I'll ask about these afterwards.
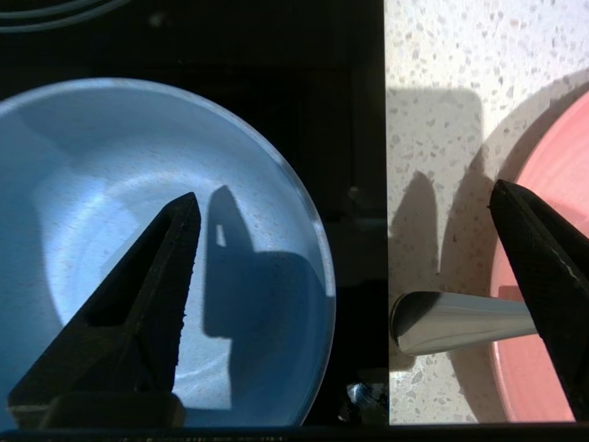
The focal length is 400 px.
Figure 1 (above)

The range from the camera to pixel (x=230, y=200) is 15.8cm.
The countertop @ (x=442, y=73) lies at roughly 17.5cm from the camera.
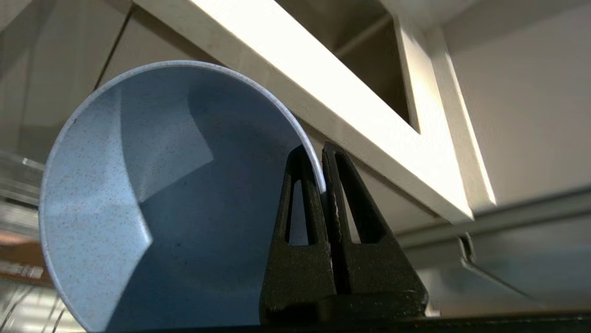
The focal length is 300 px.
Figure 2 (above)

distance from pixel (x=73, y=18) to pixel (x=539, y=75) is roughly 76.9cm
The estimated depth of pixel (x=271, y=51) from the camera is 32.0cm.
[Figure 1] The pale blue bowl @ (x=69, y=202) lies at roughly 15.1cm from the camera.
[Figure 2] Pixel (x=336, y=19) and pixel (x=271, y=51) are 59.9cm apart.
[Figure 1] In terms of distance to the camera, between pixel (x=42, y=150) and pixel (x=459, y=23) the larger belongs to pixel (x=459, y=23).
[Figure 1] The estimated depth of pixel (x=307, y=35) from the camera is 17.2cm.
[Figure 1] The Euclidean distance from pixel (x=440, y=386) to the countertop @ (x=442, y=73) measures 13.2cm.
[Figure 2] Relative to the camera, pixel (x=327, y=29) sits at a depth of 85.2cm.
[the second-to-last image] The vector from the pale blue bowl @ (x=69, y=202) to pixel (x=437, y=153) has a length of 14.8cm.
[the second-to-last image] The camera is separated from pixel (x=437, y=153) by 17.1cm.
